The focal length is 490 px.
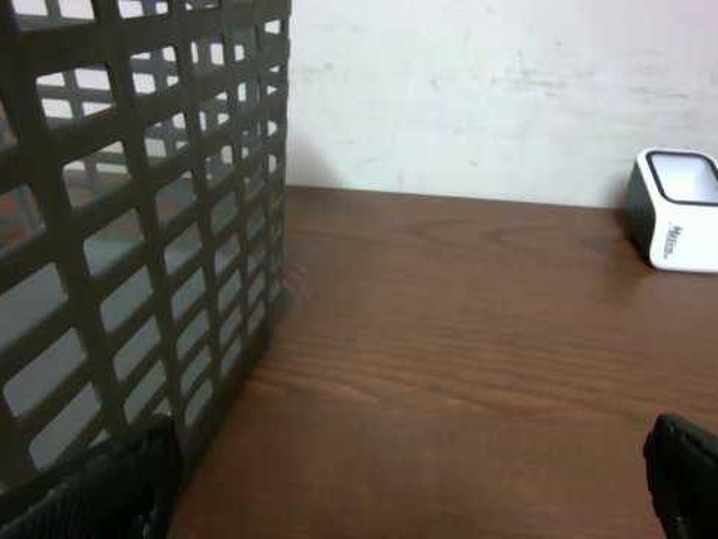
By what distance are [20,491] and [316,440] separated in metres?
0.242

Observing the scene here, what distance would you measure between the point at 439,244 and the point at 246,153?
0.285 metres

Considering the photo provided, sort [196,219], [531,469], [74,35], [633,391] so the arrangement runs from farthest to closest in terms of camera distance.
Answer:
[633,391], [531,469], [196,219], [74,35]

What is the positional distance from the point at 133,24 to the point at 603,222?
0.532m

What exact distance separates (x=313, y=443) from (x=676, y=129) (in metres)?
0.521

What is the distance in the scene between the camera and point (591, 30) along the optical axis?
48.6 cm

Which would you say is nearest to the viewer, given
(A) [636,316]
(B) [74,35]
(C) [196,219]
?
(B) [74,35]

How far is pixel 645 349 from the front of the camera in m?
0.360

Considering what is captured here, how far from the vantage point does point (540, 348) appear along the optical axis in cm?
36.6

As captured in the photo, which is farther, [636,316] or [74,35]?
[636,316]

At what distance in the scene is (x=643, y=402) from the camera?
316mm

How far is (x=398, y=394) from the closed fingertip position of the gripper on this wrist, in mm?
243

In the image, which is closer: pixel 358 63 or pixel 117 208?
pixel 117 208

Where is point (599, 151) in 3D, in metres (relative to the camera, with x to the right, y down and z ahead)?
(0.284, -0.139, 0.549)

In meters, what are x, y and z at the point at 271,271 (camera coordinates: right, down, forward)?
(-0.058, 0.002, 0.335)

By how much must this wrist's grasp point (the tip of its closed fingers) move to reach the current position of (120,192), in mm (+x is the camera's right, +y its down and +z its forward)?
(-87, -59, 73)

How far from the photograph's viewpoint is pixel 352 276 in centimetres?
46.0

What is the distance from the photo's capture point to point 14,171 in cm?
12.8

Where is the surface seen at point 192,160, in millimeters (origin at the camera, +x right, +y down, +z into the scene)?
(-68, -45, 208)

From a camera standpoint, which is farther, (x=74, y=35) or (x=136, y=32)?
(x=136, y=32)

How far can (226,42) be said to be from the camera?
0.217 metres

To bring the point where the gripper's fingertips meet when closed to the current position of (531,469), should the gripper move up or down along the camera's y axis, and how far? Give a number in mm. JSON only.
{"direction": "down", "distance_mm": 84}

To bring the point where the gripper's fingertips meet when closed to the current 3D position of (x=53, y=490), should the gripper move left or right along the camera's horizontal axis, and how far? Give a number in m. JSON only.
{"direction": "left", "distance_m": 0.052}

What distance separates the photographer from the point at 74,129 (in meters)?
0.144

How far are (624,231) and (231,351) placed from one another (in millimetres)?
454

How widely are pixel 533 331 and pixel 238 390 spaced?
0.230 m

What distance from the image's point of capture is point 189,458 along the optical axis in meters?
0.276
